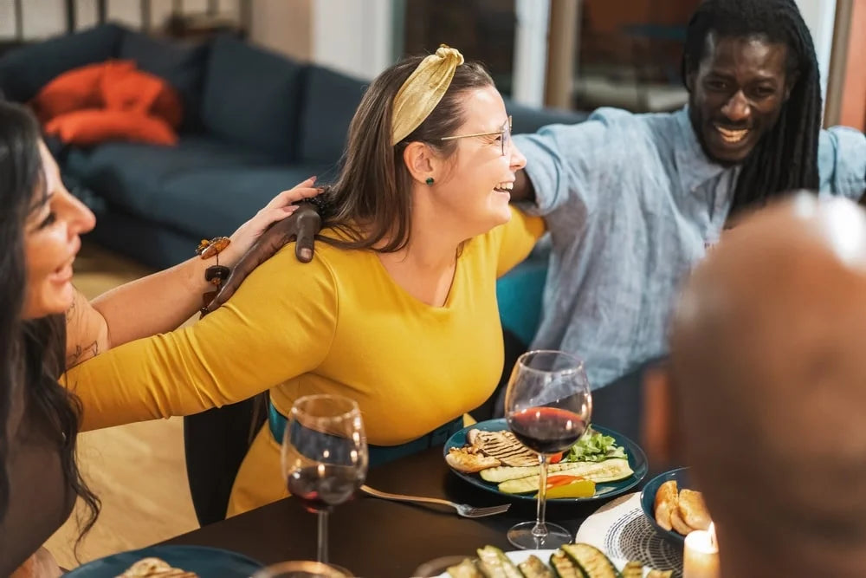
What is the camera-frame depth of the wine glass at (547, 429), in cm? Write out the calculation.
Edge pixels: (548, 350), (548, 549)
Physical size across the line of sight ≈ 21.9 cm
Apparent size = 549 − 350 = 199 px
Focal length ≈ 1910 px
Distance from the camera = focal length × physical size ÷ apparent size = 1910 × 21.9 ÷ 199 = 210.2 cm
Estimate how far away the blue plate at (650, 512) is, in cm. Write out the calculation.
Edge pixels: (681, 468), (671, 544)
Physical size across the line of sight ≈ 8.7 cm
Apparent size = √((681 − 671)² + (544 − 468)²) = 77 px
Distance from the camera = focal length × physical size ÷ apparent size = 1910 × 8.7 ÷ 77 = 215.8 cm
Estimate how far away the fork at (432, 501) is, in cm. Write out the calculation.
Edge pixels: (360, 491), (507, 510)
Physical size across the line of sight ≈ 16.9 cm
Apparent size = √((507 − 360)² + (510 − 491)²) = 148 px
Distance from the camera = focal length × physical size ÷ apparent size = 1910 × 16.9 ÷ 148 = 218.1 cm
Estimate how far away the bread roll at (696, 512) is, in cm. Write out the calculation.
Edge pixels: (684, 488), (700, 530)
Physical size across the line of sight ≈ 4.9 cm
Apparent size = √((700 − 684)² + (530 − 488)²) = 45 px
Distance from the camera = focal length × physical size ÷ apparent size = 1910 × 4.9 ÷ 45 = 208.0 cm
